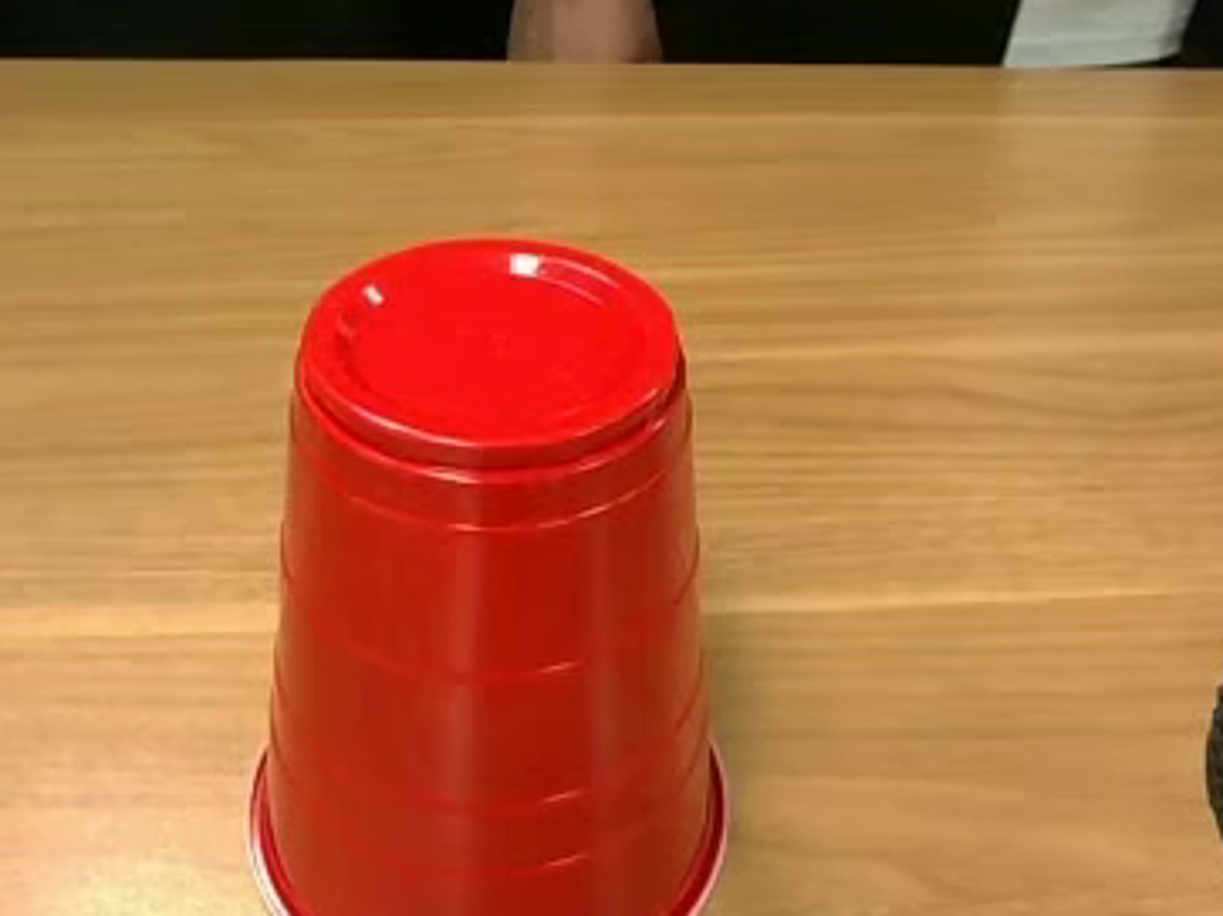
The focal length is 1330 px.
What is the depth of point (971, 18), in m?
0.67
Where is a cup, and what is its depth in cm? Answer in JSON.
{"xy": [484, 806], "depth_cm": 21.4}
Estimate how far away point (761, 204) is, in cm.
50.3
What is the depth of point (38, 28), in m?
0.68
